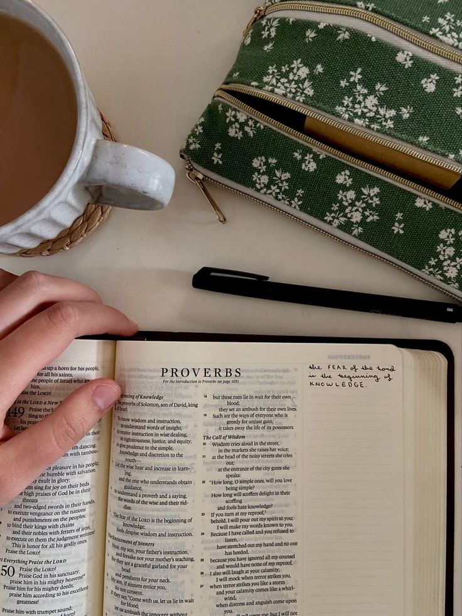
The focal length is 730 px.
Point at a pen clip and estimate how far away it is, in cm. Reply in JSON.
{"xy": [223, 274], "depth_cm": 38.1}
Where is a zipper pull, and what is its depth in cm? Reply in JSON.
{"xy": [204, 190], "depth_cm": 37.6}
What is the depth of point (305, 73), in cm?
33.3
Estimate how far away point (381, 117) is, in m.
0.33
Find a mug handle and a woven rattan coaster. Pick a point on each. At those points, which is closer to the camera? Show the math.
Mug handle: at (129, 177), depth ~ 28.2 cm
Woven rattan coaster: at (80, 222), depth ~ 36.6 cm
Depths: 28.2 < 36.6
Answer: mug handle
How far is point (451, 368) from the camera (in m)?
0.37
